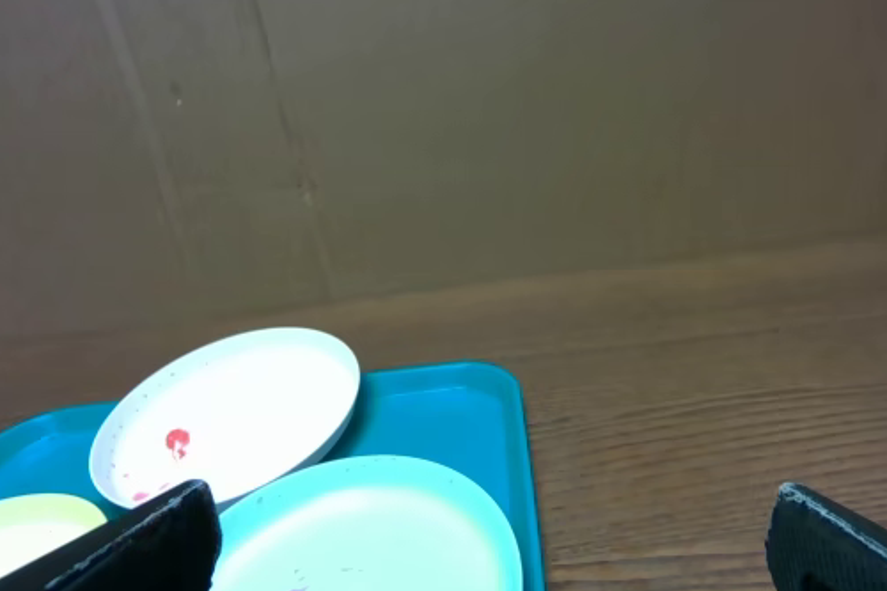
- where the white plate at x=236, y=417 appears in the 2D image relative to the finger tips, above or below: above
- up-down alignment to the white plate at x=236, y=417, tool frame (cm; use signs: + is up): -18.8
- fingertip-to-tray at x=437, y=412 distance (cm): 33.4
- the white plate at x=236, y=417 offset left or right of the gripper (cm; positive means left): +19.4
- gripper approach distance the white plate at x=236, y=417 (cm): 28.6
